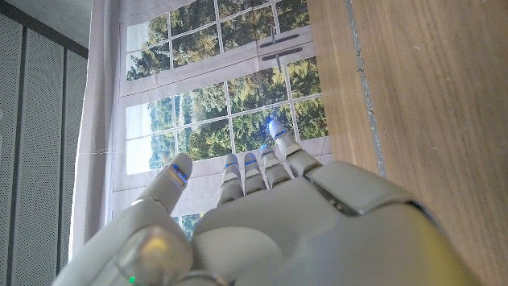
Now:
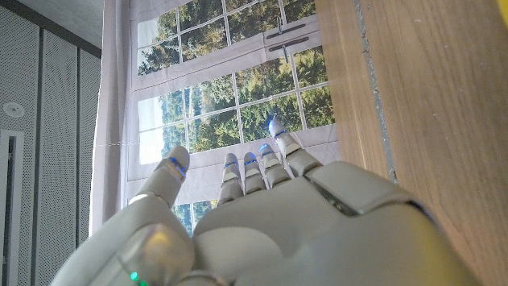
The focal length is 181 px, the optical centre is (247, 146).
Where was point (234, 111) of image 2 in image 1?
[226, 120]
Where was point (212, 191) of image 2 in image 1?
[202, 203]
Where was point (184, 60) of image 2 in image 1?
[175, 66]
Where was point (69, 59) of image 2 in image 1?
[55, 60]
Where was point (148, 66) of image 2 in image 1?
[137, 71]
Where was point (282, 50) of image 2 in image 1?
[276, 60]
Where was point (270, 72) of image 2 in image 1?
[263, 81]
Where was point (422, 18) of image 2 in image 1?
[421, 46]
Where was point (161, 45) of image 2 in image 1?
[151, 50]
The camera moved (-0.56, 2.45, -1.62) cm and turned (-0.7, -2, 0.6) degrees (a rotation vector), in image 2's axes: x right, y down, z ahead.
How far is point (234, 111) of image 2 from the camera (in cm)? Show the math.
Match in image 1: (226, 120)
Lens distortion: small
Without the rotation = (226, 120) rotated by (0.7, 2, -0.6) degrees = (232, 118)
Shift in y = 118 − 111 = 7 px, too small to triangulate
Depth ≈ 60.1 cm
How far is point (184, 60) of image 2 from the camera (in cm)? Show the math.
Match in image 1: (175, 66)
Lens distortion: small, but non-square pixels can throw off triangulation
Depth ≈ 68.1 cm
